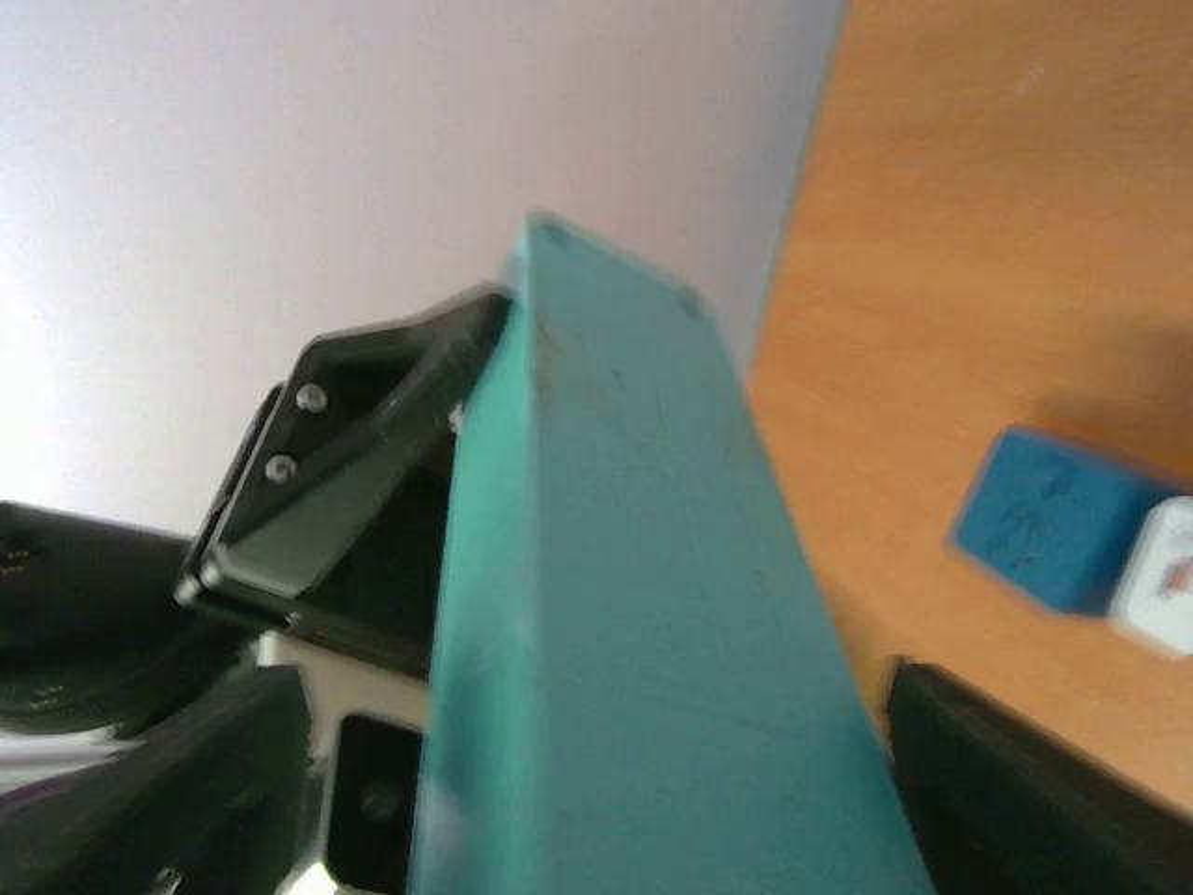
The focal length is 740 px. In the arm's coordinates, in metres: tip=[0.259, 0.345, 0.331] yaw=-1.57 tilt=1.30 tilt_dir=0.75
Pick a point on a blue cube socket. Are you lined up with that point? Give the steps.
Blue cube socket: at (1054, 513)
Spot straight below the gripper: right of the picture
Offset right in the picture ≈ -0.092 m
Offset up in the picture ≈ 0.067 m
Picture right, in the arm's axes = (cos(yaw), sin(yaw)) = (cos(-1.57), sin(-1.57)) = (0.001, -1.000)
Picture up, in the arm's axes = (-sin(yaw), cos(yaw)) = (1.000, 0.001)
Move = offset right * picture right + offset up * picture up = -0.092 * (0.001, -1.000) + 0.067 * (1.000, 0.001) = (0.067, 0.092) m
Goal = tip + move = (0.259, 0.345) + (0.067, 0.092) = (0.326, 0.437) m
Distance to move = sqrt(0.067^2 + 0.092^2) = 0.114 m
Lined up (within 0.02 m)? 0.114 >= 0.02, so no
